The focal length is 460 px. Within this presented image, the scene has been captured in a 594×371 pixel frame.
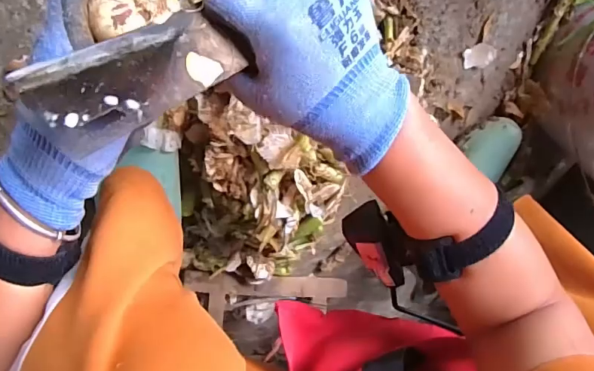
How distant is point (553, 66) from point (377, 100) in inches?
16.64

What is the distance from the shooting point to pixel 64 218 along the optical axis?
0.225m

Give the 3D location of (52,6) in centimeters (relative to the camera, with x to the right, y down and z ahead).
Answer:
(-11.9, -8.7, 19.1)

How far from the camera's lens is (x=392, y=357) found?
1.101ft

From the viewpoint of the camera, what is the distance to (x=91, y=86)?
0.170 m

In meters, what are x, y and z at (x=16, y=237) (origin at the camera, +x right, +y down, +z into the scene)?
(-0.150, 0.033, 0.218)

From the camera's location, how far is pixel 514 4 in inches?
19.95

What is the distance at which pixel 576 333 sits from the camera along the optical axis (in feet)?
0.879

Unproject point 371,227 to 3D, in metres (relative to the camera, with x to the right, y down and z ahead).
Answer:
(0.054, 0.031, 0.330)

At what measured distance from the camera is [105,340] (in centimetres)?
18.9

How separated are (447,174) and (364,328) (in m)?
0.195

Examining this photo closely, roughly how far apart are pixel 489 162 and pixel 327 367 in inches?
14.06

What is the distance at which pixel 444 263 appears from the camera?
0.300m

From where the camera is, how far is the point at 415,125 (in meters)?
0.275

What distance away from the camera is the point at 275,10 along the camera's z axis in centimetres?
21.6
